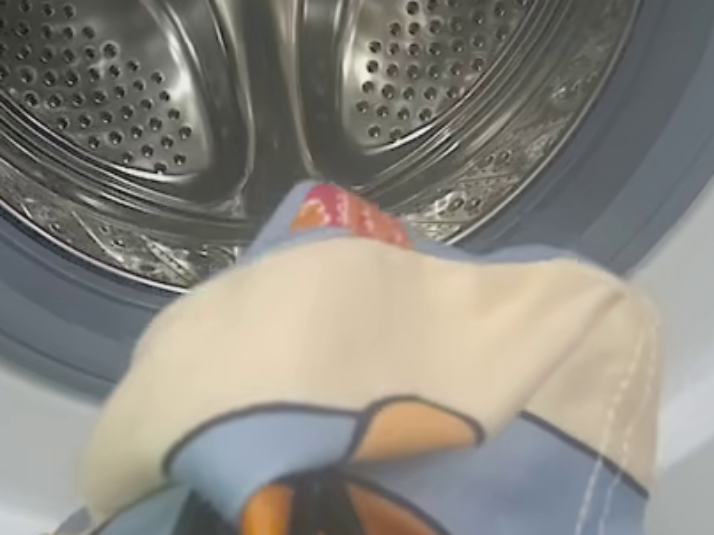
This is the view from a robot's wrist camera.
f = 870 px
What's the z-distance of pixel x=29, y=323 from the camera? Roughly is fine.
The picture puts pixel x=29, y=323 at a depth of 0.32 m.
Which of these is closer to the viewer: pixel x=293, y=429 or pixel x=38, y=505?
In the comparison between pixel x=293, y=429 and pixel x=38, y=505, the closer to the camera is pixel x=293, y=429.
Please determine how far apart pixel x=617, y=247 and pixel x=167, y=378 are. Roughly is fine.
Measured in 3D, the distance from pixel x=617, y=247 to pixel x=167, y=378 is 0.27 m.
How much farther off is pixel x=156, y=87 than pixel x=617, y=247? Roughly is fine.
The difference in camera distance, pixel x=156, y=87 minus pixel x=617, y=247, is 0.29 m.
Checking: how far is pixel x=167, y=378 from my camera right now? Roughly is fine.
The z-distance from the camera to pixel x=167, y=378 is 0.10 m.
I want to know how far pixel x=289, y=124 is from the camera. Roughly is fine.
Measured from the camera, pixel x=289, y=124 is 0.66 m away.
